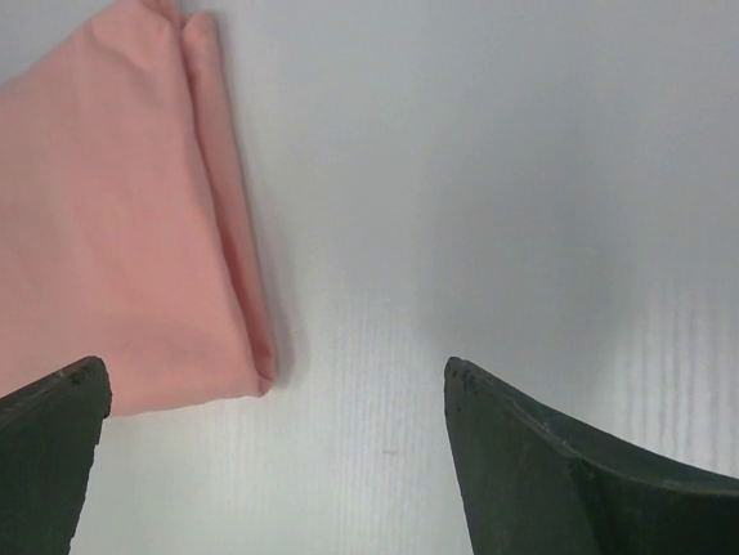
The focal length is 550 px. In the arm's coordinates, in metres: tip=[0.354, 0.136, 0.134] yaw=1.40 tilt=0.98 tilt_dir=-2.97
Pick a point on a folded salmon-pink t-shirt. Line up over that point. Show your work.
Folded salmon-pink t-shirt: at (86, 246)
Where the gripper would land: (396, 349)
Offset right in the image ~ -0.175 m
Offset up in the image ~ 0.056 m
Image right, in the arm's axes = (cos(yaw), sin(yaw)) = (cos(1.40), sin(1.40)) = (0.170, 0.985)
Image up, in the arm's axes = (-sin(yaw), cos(yaw)) = (-0.985, 0.170)
Move = offset right * image right + offset up * image up = -0.175 * (0.170, 0.985) + 0.056 * (-0.985, 0.170) = (-0.085, -0.163) m
New position = tip + move = (0.354, 0.136) + (-0.085, -0.163) = (0.269, -0.027) m
Length of the move = sqrt((-0.085)**2 + (-0.163)**2) = 0.184 m
Already lined up (within 0.02 m)? 0.184 >= 0.02, so no
